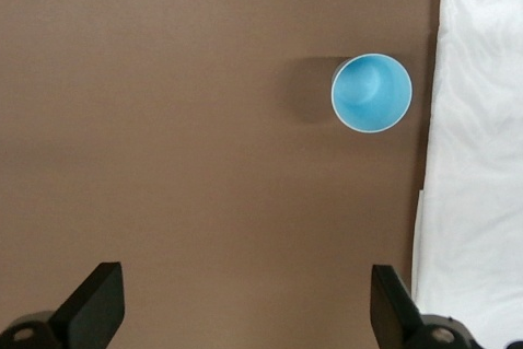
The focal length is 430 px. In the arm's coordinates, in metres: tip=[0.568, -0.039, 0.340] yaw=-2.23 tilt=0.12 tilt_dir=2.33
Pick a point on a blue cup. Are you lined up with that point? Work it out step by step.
Blue cup: at (371, 85)
Where the gripper would land: (270, 124)
Offset right in the image ≈ 0.115 m
Offset up in the image ≈ 0.044 m
Image right, in the arm's axes = (cos(yaw), sin(yaw)) = (cos(-2.23), sin(-2.23)) = (-0.612, -0.790)
Image up, in the arm's axes = (-sin(yaw), cos(yaw)) = (0.790, -0.612)
Move = offset right * image right + offset up * image up = 0.115 * (-0.612, -0.790) + 0.044 * (0.790, -0.612) = (-0.036, -0.118) m
Target = tip + move = (0.568, -0.039) + (-0.036, -0.118) = (0.532, -0.157) m
Distance to move = sqrt((-0.036)^2 + (-0.118)^2) = 0.123 m
Lined up (within 0.02 m)? 0.123 >= 0.02, so no
